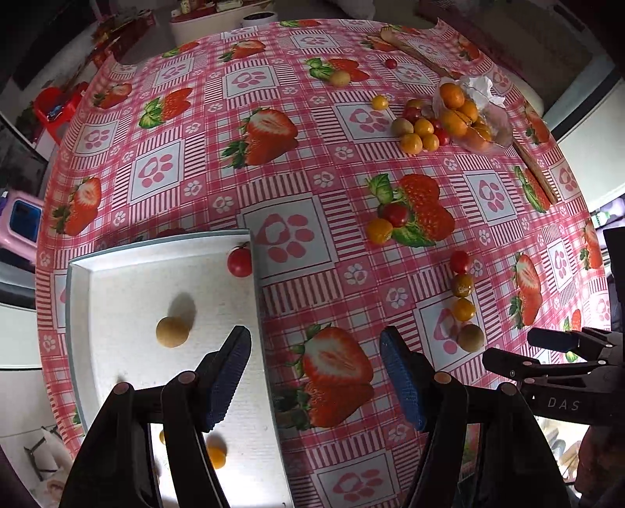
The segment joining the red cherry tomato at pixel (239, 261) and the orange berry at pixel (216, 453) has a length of 164 millimetres.
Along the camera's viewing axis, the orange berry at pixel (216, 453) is 143 millimetres out.
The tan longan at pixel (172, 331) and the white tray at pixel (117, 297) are 89 millimetres apart.
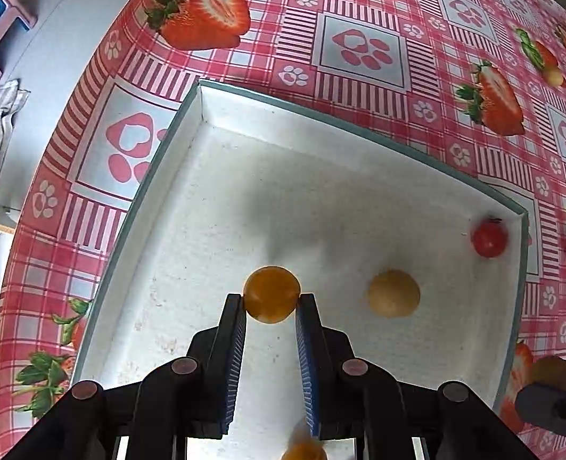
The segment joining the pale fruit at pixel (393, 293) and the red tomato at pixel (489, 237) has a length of 82 millimetres.
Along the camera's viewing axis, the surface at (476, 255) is 186 millimetres out.
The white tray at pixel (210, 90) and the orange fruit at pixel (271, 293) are 107 millimetres apart.
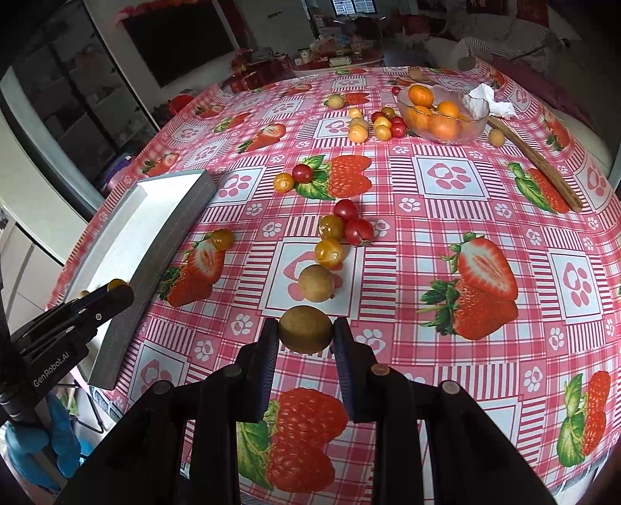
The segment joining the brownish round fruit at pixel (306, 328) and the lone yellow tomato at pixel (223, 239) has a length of 141 millimetres.
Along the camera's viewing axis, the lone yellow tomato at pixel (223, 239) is 213 millimetres out.
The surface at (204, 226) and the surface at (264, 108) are 347 millimetres apart.
